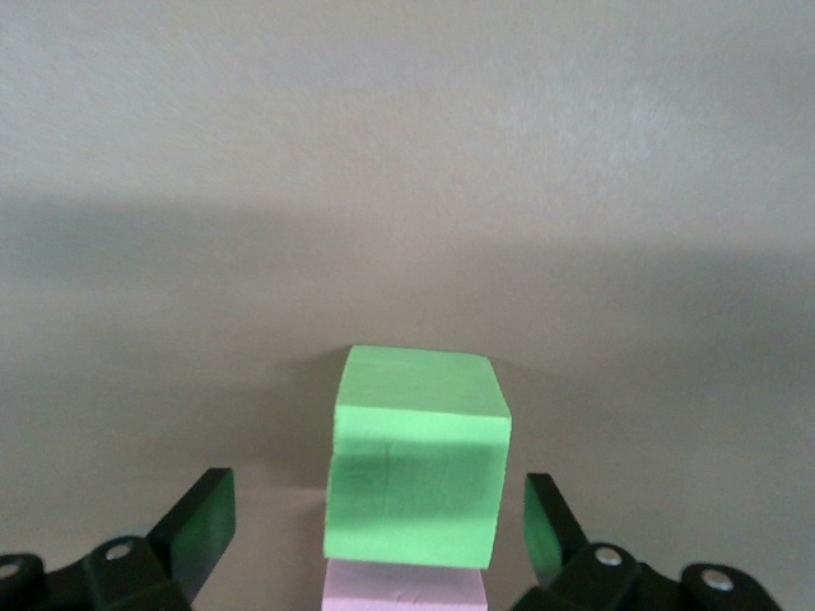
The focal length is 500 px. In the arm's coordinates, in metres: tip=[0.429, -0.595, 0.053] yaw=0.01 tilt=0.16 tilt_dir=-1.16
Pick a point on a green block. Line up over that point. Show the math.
Green block: pixel (419, 461)
Where the gripper would land: (380, 497)
Offset right in the image ≈ 0.012 m
Offset up in the image ≈ 0.019 m
Image right, in the arm's axes = (cos(yaw), sin(yaw)) = (cos(0.01), sin(0.01)) = (1.000, 0.010)
Image up, in the arm's axes = (-sin(yaw), cos(yaw)) = (-0.010, 1.000)
Move = offset right · image right + offset up · image up = 0.012 · (1.000, 0.010) + 0.019 · (-0.010, 1.000) = (0.012, 0.019) m
Goal = tip + move = (0.429, -0.595) + (0.012, 0.019) = (0.441, -0.576) m
Distance to move = √(0.012² + 0.019²) = 0.022 m
Lined up before the move (within 0.02 m)? 0.022 ≥ 0.02, so no
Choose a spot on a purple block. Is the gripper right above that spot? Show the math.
Purple block: pixel (403, 591)
Where the gripper would land: (380, 497)
Offset right in the image ≈ 0.007 m
Offset up in the image ≈ -0.032 m
Image right, in the arm's axes = (cos(yaw), sin(yaw)) = (cos(0.01), sin(0.01)) = (1.000, 0.010)
Image up, in the arm's axes = (-sin(yaw), cos(yaw)) = (-0.010, 1.000)
Move = offset right · image right + offset up · image up = 0.007 · (1.000, 0.010) + (-0.032) · (-0.010, 1.000) = (0.007, -0.032) m
Goal = tip + move = (0.429, -0.595) + (0.007, -0.032) = (0.436, -0.627) m
Distance to move = √(0.007² + (-0.032)²) = 0.033 m
Lined up (within 0.02 m)? 0.033 ≥ 0.02, so no
